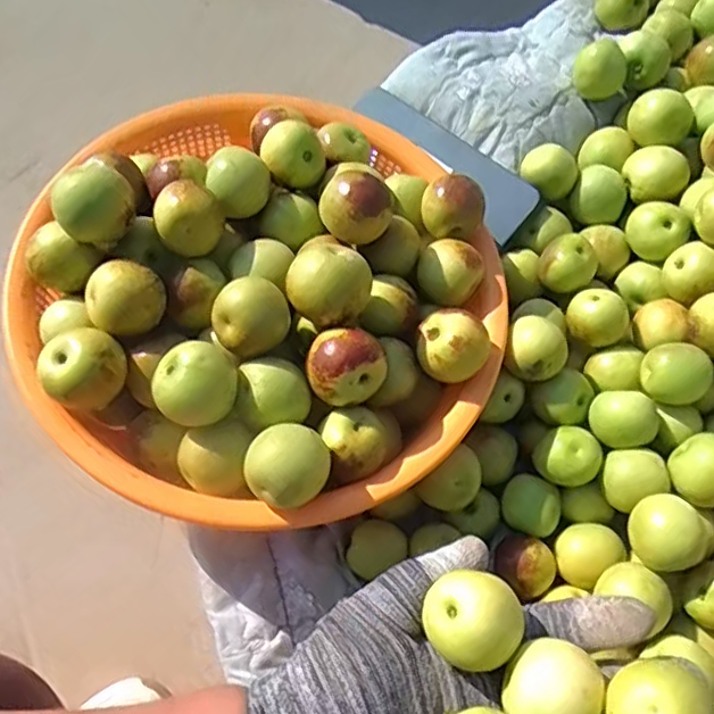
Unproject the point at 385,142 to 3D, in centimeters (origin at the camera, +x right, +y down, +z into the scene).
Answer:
(1.9, -13.8, 44.3)

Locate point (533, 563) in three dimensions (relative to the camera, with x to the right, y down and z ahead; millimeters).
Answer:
(96, 112, 374)

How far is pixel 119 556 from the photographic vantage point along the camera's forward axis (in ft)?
2.66

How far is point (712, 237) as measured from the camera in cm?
39.4

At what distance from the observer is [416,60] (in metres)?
0.49

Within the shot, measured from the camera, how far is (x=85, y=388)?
323 mm

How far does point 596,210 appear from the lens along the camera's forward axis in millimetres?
455

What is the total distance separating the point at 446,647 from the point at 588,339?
0.700ft

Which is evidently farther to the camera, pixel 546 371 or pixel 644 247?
pixel 644 247

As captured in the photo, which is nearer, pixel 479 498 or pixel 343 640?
pixel 343 640

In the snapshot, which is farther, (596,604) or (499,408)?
(499,408)

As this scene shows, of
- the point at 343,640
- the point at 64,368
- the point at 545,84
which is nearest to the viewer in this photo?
the point at 343,640

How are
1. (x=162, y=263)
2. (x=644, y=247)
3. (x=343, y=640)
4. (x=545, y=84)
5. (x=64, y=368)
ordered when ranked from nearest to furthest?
(x=343, y=640)
(x=64, y=368)
(x=162, y=263)
(x=644, y=247)
(x=545, y=84)

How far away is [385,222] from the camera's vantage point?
1.196 ft

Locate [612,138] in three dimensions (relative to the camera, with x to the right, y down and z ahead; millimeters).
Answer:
(173, -148, 466)

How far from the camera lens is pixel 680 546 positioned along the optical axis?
0.34 meters

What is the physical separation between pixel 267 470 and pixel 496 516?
0.16 m

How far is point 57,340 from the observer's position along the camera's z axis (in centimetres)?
32.4

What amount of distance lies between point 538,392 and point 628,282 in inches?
3.96

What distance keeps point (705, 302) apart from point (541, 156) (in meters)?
0.14

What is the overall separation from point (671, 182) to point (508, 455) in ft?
0.66

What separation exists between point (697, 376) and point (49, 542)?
0.72 m

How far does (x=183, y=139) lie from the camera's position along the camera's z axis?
0.43 meters
